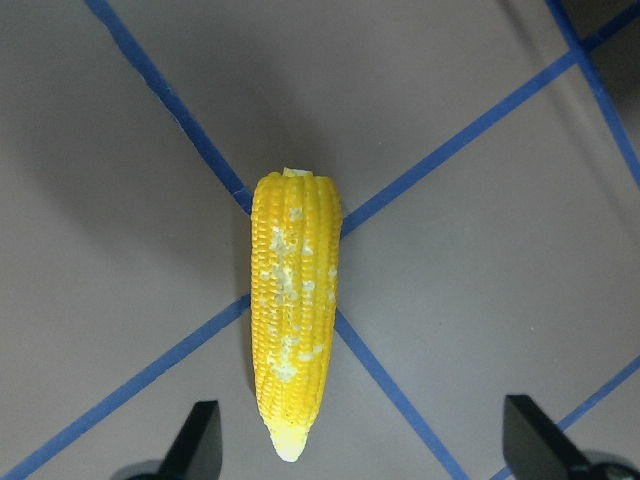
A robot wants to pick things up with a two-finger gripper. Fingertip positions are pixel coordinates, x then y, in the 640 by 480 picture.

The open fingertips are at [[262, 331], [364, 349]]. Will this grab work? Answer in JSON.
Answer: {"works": false, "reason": "finger_hits_object"}

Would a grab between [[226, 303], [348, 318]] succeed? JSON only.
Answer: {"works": true}

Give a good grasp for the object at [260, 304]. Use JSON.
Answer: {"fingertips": [[230, 325], [346, 322]]}

